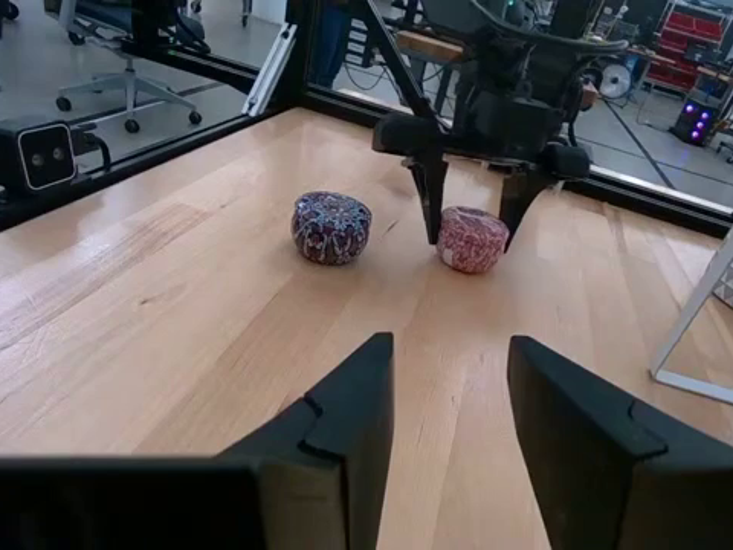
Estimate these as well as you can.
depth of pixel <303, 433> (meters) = 0.065
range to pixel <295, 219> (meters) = 0.392
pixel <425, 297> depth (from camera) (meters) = 0.383
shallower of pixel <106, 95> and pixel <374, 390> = pixel <374, 390>
